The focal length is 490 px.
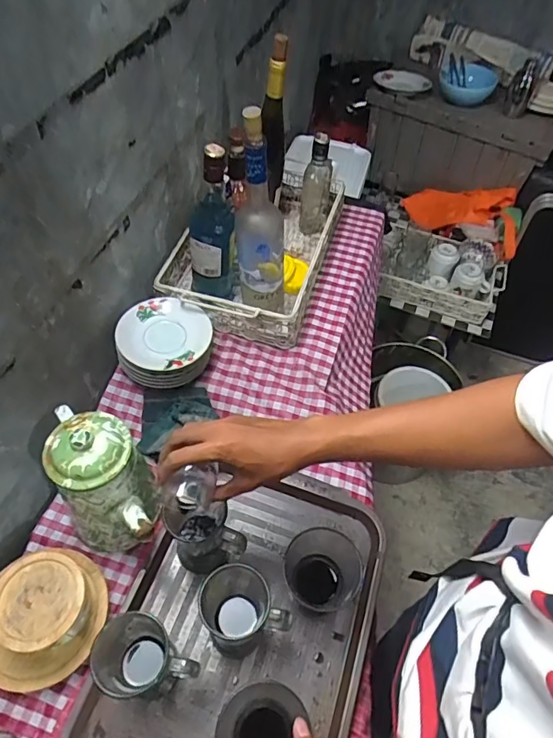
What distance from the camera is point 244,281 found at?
0.81 m

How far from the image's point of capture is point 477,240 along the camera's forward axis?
4.782 feet

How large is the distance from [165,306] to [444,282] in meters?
0.91

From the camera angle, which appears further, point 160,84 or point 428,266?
point 428,266

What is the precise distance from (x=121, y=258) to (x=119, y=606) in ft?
1.65

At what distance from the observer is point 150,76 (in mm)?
704

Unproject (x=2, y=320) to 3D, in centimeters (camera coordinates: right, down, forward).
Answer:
(-31.1, -5.5, 55.4)

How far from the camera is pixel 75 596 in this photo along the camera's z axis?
547 millimetres

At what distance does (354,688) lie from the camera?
602 millimetres

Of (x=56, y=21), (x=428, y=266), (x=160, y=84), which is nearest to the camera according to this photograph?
(x=56, y=21)

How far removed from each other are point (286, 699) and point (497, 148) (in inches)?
61.48

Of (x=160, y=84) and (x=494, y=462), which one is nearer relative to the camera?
(x=494, y=462)

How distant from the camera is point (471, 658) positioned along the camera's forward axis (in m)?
0.38

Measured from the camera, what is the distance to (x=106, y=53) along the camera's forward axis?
599 mm

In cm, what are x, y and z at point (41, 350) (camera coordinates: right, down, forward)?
(-30.7, -2.4, 63.8)

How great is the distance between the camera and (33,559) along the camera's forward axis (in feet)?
1.87

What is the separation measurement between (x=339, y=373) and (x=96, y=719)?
596 mm

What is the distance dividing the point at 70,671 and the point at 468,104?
173.5 centimetres

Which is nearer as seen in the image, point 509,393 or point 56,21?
point 509,393

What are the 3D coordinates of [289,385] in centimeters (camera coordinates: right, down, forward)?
(2.2, 2.8, 82.0)

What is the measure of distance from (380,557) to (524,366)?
5.052 feet

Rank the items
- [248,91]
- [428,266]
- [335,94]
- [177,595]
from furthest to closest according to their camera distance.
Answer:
1. [335,94]
2. [428,266]
3. [248,91]
4. [177,595]

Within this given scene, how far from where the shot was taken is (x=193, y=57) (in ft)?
2.60
